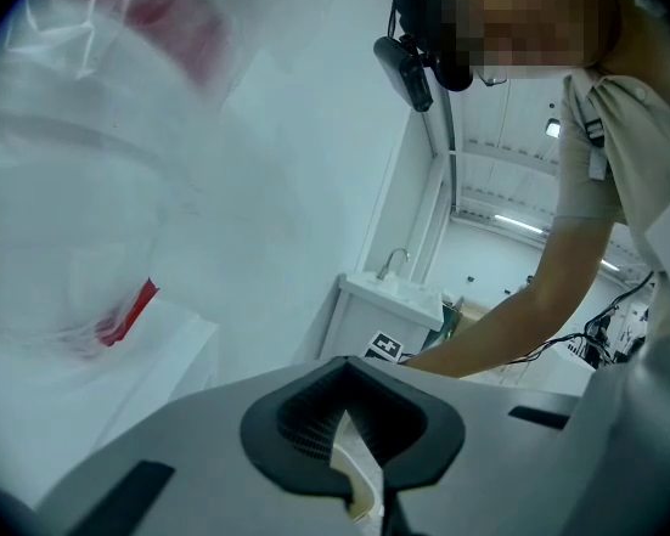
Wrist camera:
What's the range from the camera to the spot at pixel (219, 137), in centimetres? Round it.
About 32 centimetres
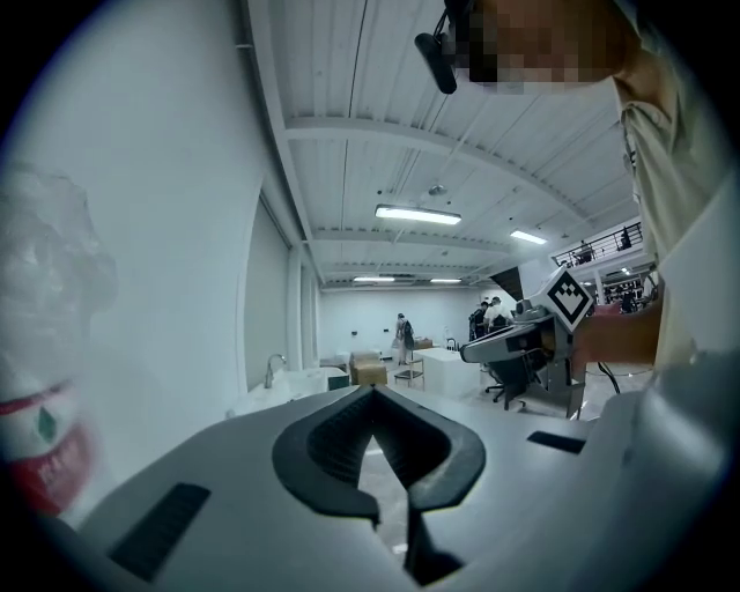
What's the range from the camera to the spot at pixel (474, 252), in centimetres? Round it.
About 391 centimetres
